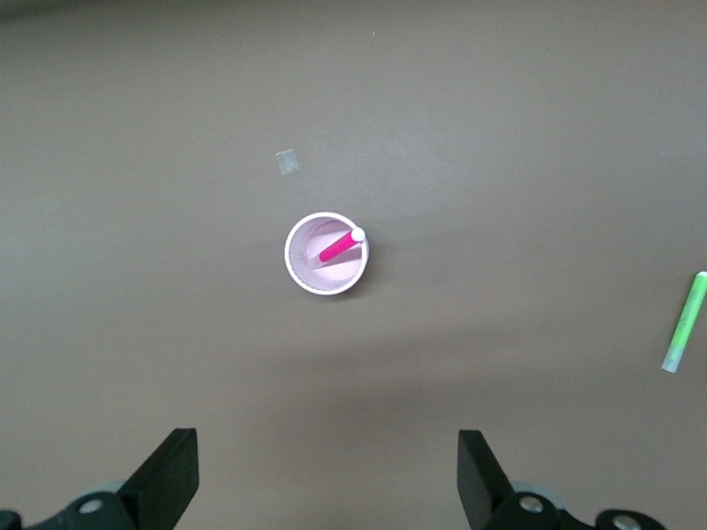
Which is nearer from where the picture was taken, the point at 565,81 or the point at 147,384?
the point at 565,81

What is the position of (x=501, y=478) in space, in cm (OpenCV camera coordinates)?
(4.0, 5.7, 11.6)

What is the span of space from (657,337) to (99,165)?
762 mm

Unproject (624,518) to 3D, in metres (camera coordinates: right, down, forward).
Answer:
(0.059, 0.056, 0.094)

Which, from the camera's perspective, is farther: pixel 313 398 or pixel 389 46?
pixel 313 398

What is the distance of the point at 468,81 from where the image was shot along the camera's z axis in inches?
21.59

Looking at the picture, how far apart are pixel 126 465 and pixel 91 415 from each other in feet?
0.284

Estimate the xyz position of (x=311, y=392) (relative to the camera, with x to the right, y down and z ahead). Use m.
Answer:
(-0.056, 0.172, 0.590)

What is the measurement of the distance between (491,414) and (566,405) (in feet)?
0.319

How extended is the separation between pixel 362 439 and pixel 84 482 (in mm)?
406

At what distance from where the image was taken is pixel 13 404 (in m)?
0.624

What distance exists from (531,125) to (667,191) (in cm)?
18.7

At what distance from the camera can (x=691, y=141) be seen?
0.533 metres

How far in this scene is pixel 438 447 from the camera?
0.581 m

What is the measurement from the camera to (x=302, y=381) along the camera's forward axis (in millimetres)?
590

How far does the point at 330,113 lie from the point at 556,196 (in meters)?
0.303

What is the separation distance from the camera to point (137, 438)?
61.3 cm

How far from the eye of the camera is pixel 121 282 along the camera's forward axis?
0.600 meters

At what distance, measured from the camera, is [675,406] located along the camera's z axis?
1.820 ft

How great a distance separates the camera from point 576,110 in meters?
0.541

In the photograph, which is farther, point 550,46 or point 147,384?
point 147,384
